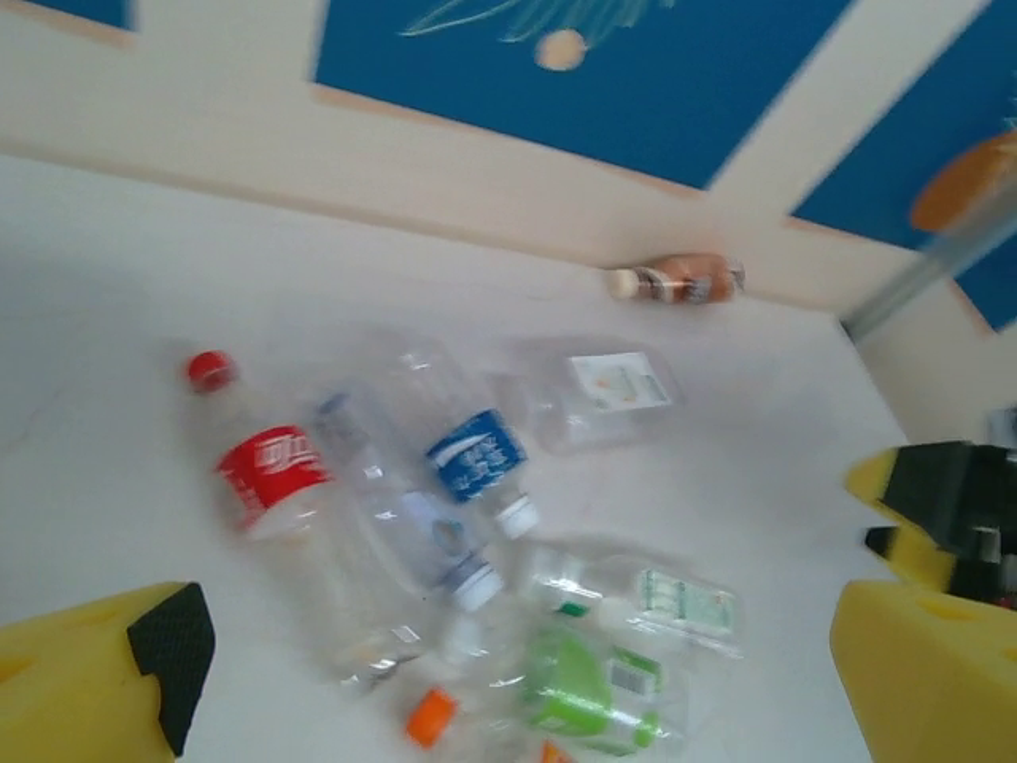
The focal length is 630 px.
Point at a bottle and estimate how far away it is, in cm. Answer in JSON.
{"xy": [693, 278], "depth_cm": 70.9}
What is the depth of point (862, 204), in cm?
73.6
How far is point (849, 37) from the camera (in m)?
0.55
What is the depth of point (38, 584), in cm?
34.1
